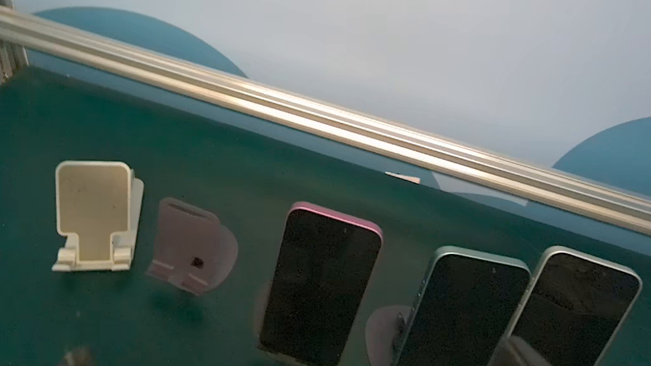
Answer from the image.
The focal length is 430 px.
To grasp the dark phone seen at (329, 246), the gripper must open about 2.7 inches.
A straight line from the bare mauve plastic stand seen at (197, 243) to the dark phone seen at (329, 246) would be 5.5 inches long.
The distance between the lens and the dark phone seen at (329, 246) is 12.4 inches.
